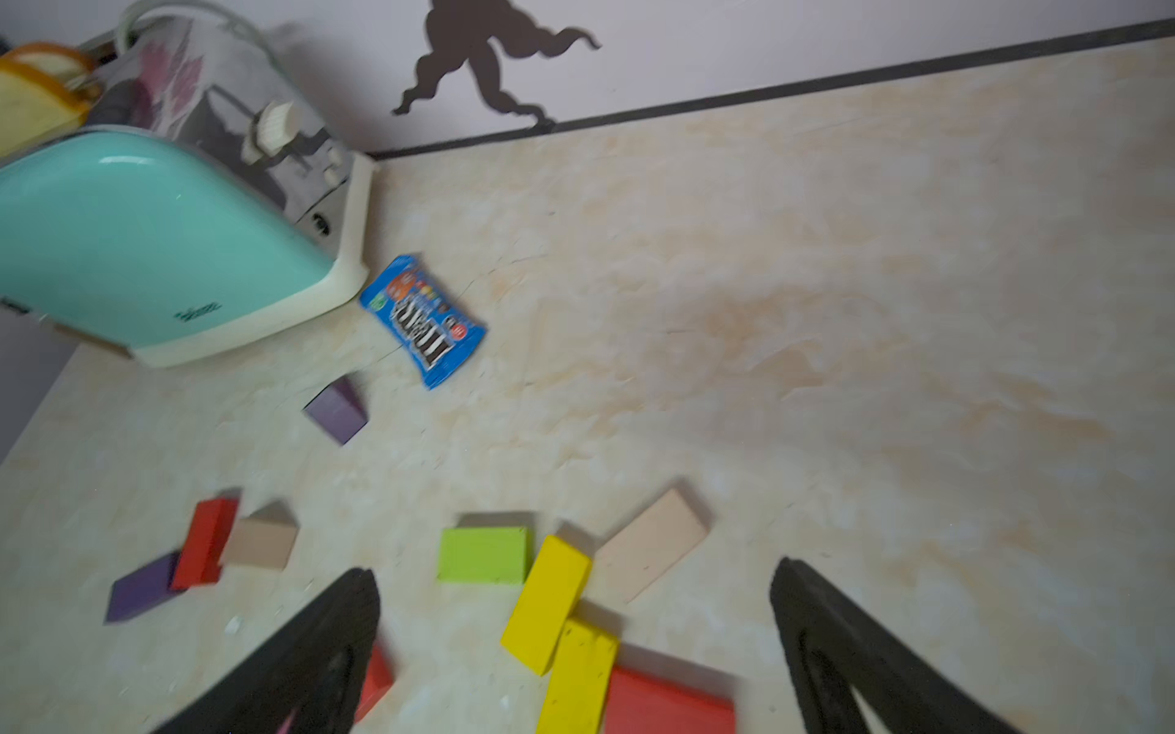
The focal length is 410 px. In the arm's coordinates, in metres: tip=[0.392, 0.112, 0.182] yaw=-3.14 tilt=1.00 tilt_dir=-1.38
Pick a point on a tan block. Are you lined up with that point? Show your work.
Tan block: pixel (667, 528)
Spot straight below the gripper: (657, 594)
Gap right in the image ≈ 0.009 m
Gap up in the image ≈ 0.031 m
Image right, in the arm's axes = (cos(yaw), sin(yaw)) = (cos(-3.14), sin(-3.14)) = (-1.000, -0.002)
Image up, in the arm's axes = (-sin(yaw), cos(yaw)) = (0.002, -1.000)
Move = gap right × image right + gap up × image up = 0.009 × (-1.000, -0.002) + 0.031 × (0.002, -1.000) = (-0.009, -0.031) m
New position = tip + move = (0.392, 0.112) + (-0.009, -0.031) = (0.383, 0.081) m
Length of the move = √((-0.009)² + (-0.031)²) = 0.032 m
Lined up (within 0.02 m)? 0.032 ≥ 0.02, so no
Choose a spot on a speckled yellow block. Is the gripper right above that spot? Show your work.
Speckled yellow block: pixel (557, 579)
Spot straight below the gripper: (657, 594)
Gap right in the image ≈ -0.056 m
Gap up in the image ≈ 0.007 m
Image right, in the arm's axes = (cos(yaw), sin(yaw)) = (cos(-3.14), sin(-3.14)) = (-1.000, -0.002)
Image up, in the arm's axes = (-sin(yaw), cos(yaw)) = (0.002, -1.000)
Move = gap right × image right + gap up × image up = -0.056 × (-1.000, -0.002) + 0.007 × (0.002, -1.000) = (0.056, -0.007) m
New position = tip + move = (0.392, 0.112) + (0.056, -0.007) = (0.448, 0.105) m
Length of the move = √(0.056² + (-0.007)²) = 0.056 m
Lined up (within 0.02 m)? 0.056 ≥ 0.02, so no
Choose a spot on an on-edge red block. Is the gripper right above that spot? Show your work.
On-edge red block: pixel (377, 684)
Spot straight below the gripper: (657, 594)
Gap right in the image ≈ -0.171 m
Gap up in the image ≈ -0.046 m
Image right, in the arm's axes = (cos(yaw), sin(yaw)) = (cos(-3.14), sin(-3.14)) = (-1.000, -0.002)
Image up, in the arm's axes = (-sin(yaw), cos(yaw)) = (0.002, -1.000)
Move = gap right × image right + gap up × image up = -0.171 × (-1.000, -0.002) + (-0.046) × (0.002, -1.000) = (0.171, 0.046) m
New position = tip + move = (0.392, 0.112) + (0.171, 0.046) = (0.563, 0.158) m
Length of the move = √(0.171² + 0.046²) = 0.177 m
Lined up (within 0.02 m)? 0.177 ≥ 0.02, so no
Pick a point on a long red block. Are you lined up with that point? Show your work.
Long red block: pixel (197, 569)
Spot straight below the gripper: (657, 594)
Gap right in the image ≈ -0.346 m
Gap up in the image ≈ 0.013 m
Image right, in the arm's axes = (cos(yaw), sin(yaw)) = (cos(-3.14), sin(-3.14)) = (-1.000, -0.002)
Image up, in the arm's axes = (-sin(yaw), cos(yaw)) = (0.002, -1.000)
Move = gap right × image right + gap up × image up = -0.346 × (-1.000, -0.002) + 0.013 × (0.002, -1.000) = (0.346, -0.012) m
New position = tip + move = (0.392, 0.112) + (0.346, -0.012) = (0.738, 0.100) m
Length of the move = √(0.346² + (-0.012)²) = 0.346 m
Lined up (within 0.02 m)? 0.346 ≥ 0.02, so no
